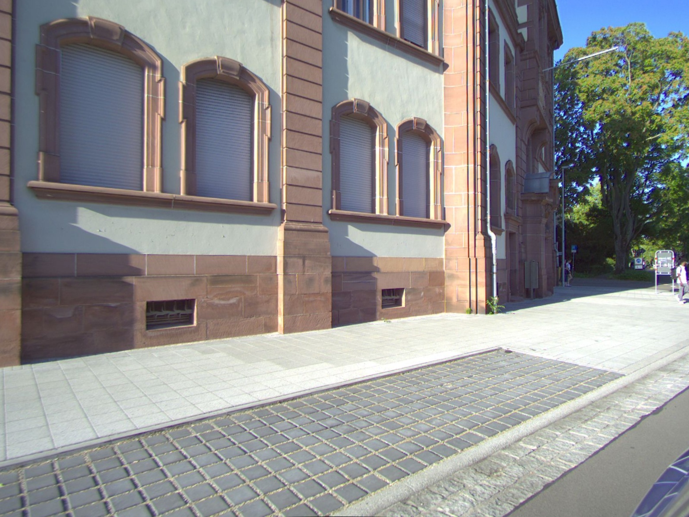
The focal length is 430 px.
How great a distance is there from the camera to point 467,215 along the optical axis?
38.3 ft

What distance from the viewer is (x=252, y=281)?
812 cm

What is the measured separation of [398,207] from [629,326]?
5700 mm

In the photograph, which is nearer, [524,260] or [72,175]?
[72,175]

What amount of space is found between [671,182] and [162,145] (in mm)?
54485

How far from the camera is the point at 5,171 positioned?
5.80 m

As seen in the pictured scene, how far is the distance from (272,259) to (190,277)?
1655 millimetres

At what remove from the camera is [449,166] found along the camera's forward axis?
11.8m

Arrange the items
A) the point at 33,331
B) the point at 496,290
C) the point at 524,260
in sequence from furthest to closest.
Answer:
the point at 524,260 → the point at 496,290 → the point at 33,331

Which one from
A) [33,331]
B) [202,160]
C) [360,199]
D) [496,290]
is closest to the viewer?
[33,331]

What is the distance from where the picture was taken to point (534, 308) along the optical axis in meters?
12.6

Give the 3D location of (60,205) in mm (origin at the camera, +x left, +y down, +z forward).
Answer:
(4192, -751, 6263)

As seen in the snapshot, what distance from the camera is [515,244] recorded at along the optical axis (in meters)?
16.5

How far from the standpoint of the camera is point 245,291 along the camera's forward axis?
315 inches

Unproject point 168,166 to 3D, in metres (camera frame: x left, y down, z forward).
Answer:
(2.99, -1.50, 7.22)

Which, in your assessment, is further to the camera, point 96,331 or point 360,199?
point 360,199

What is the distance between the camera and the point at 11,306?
5.69 m

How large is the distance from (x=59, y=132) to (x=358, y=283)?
623 centimetres

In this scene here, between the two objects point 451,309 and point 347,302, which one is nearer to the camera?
point 347,302

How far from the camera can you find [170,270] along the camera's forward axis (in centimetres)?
721

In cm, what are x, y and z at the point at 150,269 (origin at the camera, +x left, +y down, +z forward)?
(320, 16, 701)

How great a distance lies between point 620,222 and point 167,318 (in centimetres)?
4576

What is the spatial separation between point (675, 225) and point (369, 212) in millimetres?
74676
